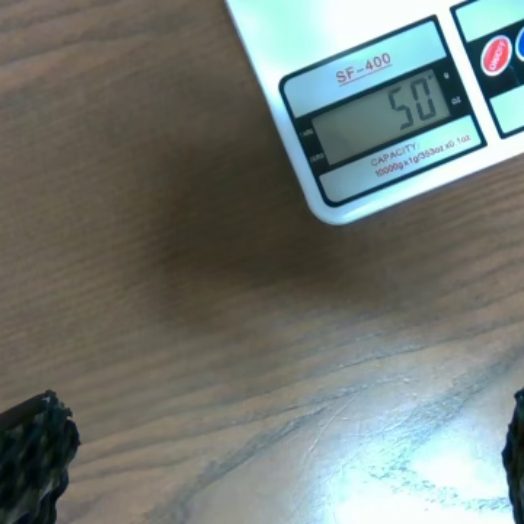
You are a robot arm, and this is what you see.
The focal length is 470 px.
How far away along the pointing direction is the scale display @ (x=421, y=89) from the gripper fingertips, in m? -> ~0.124 metres.
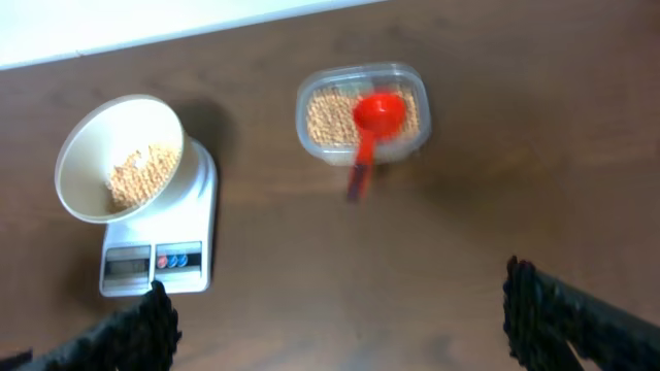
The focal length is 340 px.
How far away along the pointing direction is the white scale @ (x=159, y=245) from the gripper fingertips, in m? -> ~0.291 metres.
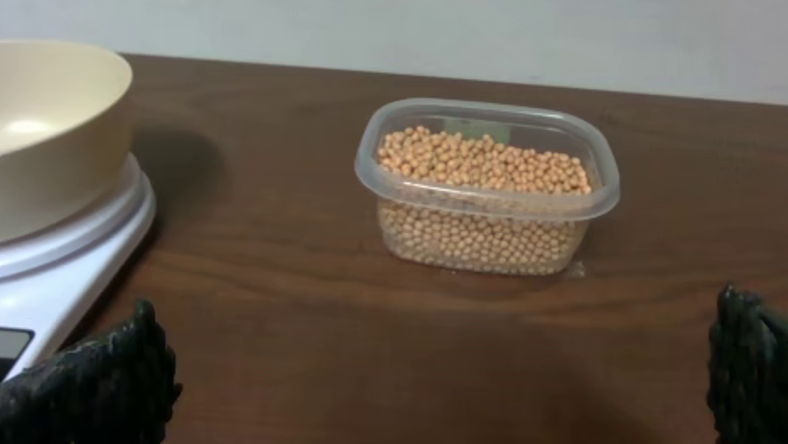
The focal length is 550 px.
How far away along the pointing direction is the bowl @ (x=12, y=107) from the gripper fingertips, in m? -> ~0.278 metres.
